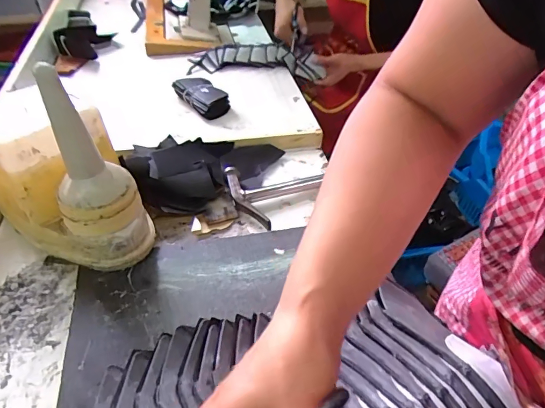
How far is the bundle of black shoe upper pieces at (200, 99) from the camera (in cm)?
91.5
